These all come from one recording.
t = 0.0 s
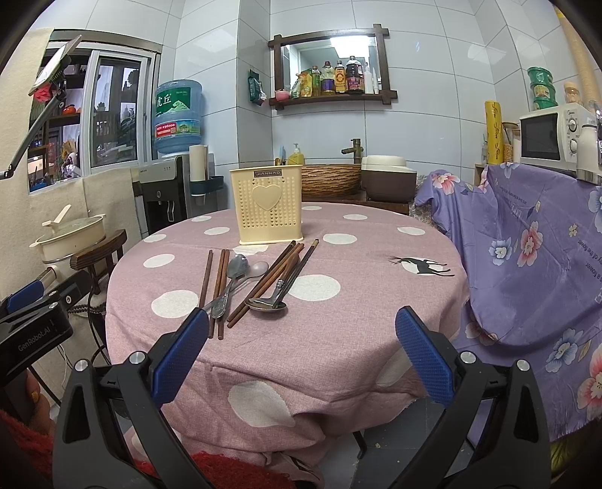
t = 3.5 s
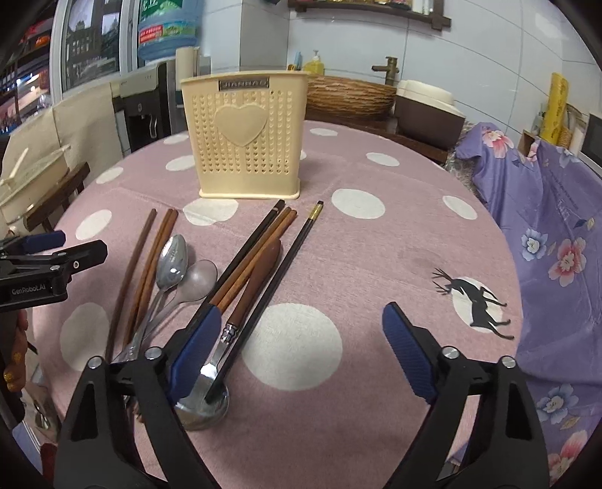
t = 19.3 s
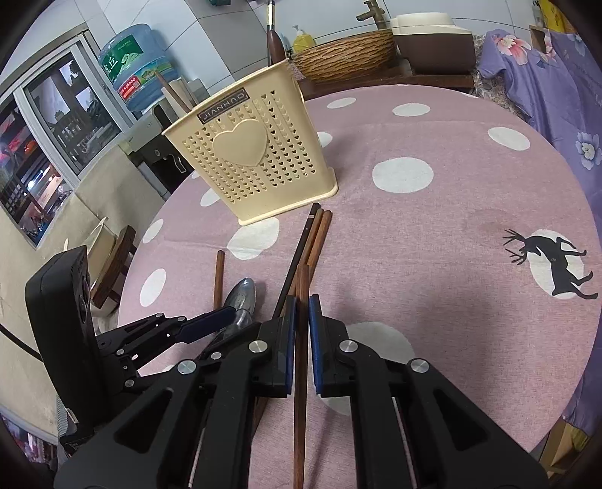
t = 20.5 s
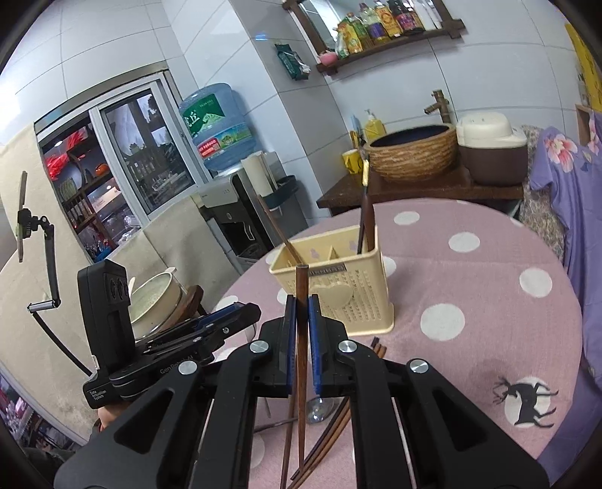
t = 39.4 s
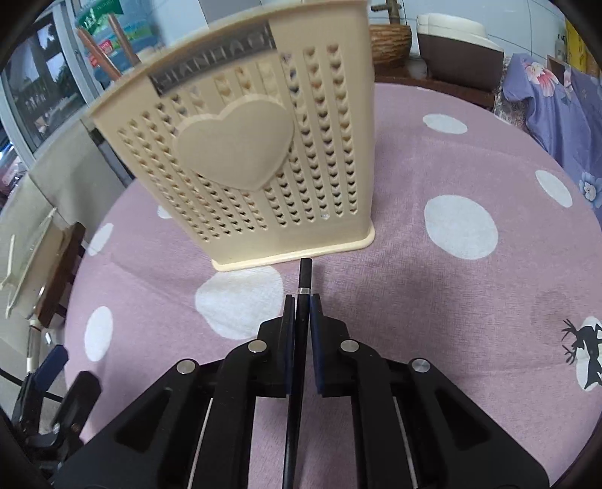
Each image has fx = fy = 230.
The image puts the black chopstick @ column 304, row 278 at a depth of fourteen centimetres.
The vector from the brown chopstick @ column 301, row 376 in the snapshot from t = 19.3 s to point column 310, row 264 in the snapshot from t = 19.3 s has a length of ten centimetres.
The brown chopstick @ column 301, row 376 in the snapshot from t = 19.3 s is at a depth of twelve centimetres.
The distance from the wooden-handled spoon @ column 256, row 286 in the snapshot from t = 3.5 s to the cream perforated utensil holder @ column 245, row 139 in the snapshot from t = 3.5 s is sixteen centimetres.
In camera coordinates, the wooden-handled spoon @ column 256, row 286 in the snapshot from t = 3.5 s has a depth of eighteen centimetres.
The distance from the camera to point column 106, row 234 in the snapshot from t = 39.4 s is twenty-eight centimetres.
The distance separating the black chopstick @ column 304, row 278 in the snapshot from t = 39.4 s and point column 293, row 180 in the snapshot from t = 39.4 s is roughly six centimetres.
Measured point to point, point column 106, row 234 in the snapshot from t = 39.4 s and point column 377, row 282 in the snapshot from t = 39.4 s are forty centimetres apart.
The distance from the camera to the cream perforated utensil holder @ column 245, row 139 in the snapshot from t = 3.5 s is twenty-three centimetres.
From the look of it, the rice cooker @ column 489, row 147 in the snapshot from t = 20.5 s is forty-one centimetres from the camera.
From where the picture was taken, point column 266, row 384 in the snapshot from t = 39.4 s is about six centimetres away.
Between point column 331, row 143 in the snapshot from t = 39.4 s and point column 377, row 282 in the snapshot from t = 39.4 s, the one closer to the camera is point column 331, row 143 in the snapshot from t = 39.4 s.
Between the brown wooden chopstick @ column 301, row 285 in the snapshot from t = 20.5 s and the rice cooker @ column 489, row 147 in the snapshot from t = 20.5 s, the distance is sixty-two centimetres.
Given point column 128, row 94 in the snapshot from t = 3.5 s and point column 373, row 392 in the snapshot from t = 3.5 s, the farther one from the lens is point column 128, row 94 in the snapshot from t = 3.5 s.
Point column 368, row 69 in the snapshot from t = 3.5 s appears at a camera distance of eighty-four centimetres.
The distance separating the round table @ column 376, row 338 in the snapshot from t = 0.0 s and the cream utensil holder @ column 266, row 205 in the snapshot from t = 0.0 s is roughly thirty-three centimetres.
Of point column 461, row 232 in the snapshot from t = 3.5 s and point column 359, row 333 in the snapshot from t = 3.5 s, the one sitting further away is point column 461, row 232 in the snapshot from t = 3.5 s.
